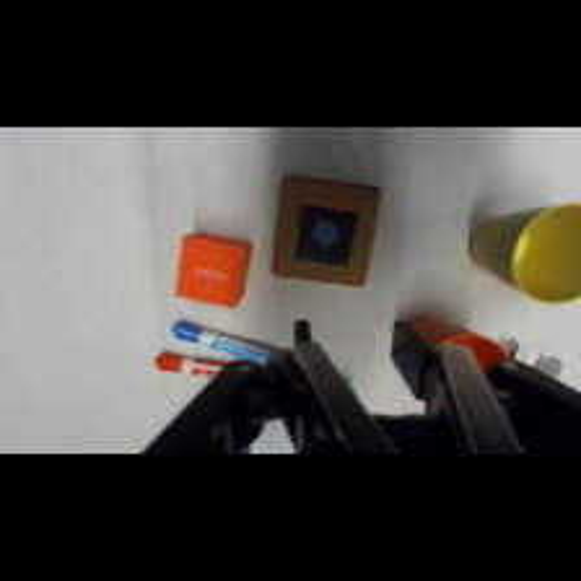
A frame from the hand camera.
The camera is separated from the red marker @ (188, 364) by 344 mm.
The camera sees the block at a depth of 287 mm.
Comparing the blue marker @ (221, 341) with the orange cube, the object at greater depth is the blue marker.
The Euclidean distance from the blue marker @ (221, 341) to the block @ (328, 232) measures 161 mm.
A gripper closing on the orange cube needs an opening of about 57 mm.
